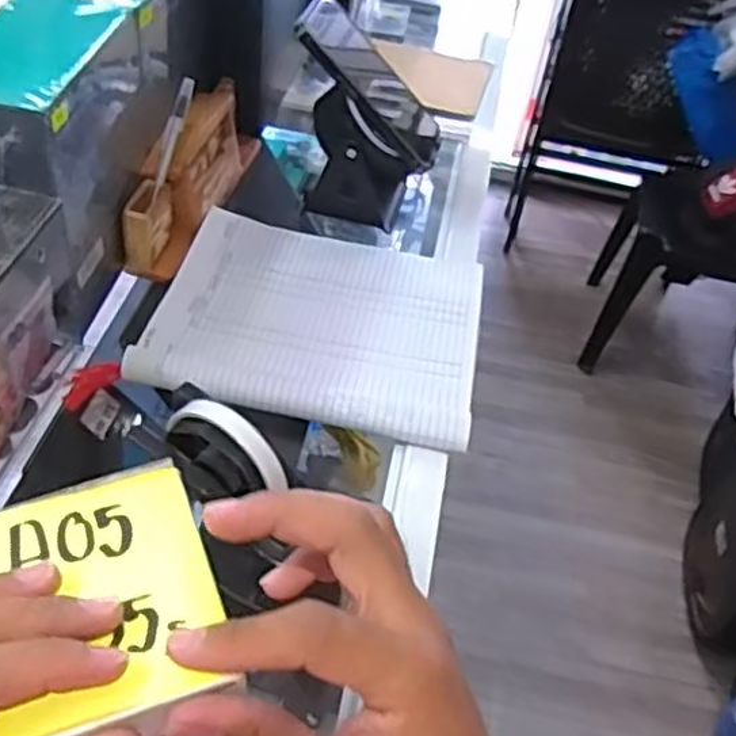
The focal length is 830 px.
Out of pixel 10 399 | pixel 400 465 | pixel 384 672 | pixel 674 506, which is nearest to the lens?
pixel 384 672

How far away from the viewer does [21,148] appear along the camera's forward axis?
0.503 meters

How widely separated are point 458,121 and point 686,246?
1198 mm

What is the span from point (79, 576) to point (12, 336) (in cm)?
24.5

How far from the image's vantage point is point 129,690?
0.937ft

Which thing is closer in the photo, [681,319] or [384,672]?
[384,672]

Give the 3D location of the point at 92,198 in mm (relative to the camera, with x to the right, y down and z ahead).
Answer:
(-214, -132, 631)

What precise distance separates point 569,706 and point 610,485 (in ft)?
1.660

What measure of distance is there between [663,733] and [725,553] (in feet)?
1.109

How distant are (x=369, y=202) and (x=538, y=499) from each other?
4.074 feet

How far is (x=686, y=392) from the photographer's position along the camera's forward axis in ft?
6.757

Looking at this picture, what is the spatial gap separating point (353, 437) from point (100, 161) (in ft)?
1.270

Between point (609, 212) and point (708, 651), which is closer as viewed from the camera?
point (708, 651)

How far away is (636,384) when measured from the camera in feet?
6.816

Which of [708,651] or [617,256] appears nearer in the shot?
[708,651]

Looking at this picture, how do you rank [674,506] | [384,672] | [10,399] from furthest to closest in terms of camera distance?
[674,506]
[10,399]
[384,672]

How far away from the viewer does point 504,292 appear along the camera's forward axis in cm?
220.2

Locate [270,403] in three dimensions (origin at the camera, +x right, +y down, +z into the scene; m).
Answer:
(-0.068, 0.024, 0.578)

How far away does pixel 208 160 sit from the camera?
725 millimetres

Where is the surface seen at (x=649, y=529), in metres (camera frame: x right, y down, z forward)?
(0.590, 0.337, 1.816)

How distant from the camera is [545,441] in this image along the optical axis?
6.364 feet

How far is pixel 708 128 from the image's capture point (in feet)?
6.370

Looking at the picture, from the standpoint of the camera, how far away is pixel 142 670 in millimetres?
290
